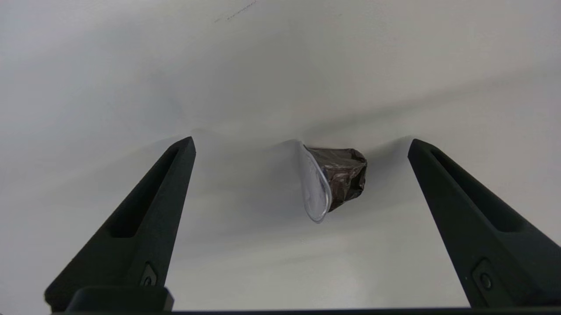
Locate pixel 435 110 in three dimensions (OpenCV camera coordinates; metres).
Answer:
(0.064, -0.022, 0.119)

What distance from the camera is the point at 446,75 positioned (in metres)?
0.111

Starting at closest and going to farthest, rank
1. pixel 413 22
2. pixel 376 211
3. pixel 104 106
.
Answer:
pixel 413 22, pixel 104 106, pixel 376 211

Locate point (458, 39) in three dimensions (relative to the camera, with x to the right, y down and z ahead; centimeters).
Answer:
(6.4, -4.5, 10.4)

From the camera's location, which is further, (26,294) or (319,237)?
(26,294)

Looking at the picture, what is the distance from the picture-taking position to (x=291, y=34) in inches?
4.12

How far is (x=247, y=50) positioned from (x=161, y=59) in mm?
34

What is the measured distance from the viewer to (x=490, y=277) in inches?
2.88

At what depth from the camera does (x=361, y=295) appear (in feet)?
0.635

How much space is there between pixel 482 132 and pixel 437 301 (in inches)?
5.21

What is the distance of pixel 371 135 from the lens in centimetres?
12.6

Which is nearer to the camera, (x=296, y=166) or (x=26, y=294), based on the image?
(x=296, y=166)

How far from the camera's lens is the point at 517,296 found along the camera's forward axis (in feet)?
0.210

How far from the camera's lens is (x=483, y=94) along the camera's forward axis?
0.115m

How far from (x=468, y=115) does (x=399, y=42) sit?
4.6cm

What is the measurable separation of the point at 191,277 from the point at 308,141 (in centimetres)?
12.8

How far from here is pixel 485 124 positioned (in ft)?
0.400
